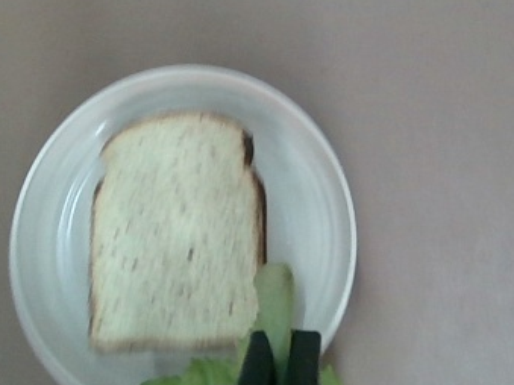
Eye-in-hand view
Tell me if the bread slice would slide into a 20 centimeters opening without touching the sides.
Options: No | Yes
Yes
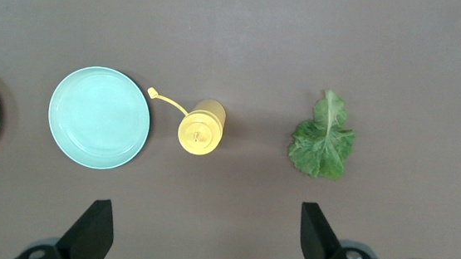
Tell me if the mint-green plate would slide into a 40 centimeters opening without touching the sides.
Options: Yes | No
Yes
